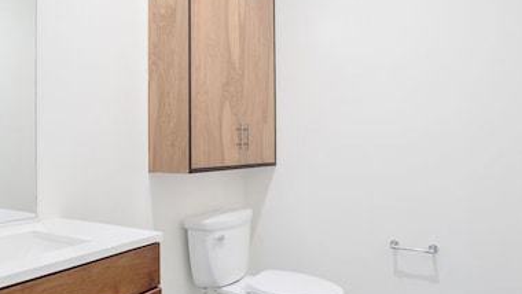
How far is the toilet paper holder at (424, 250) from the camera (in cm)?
217.2
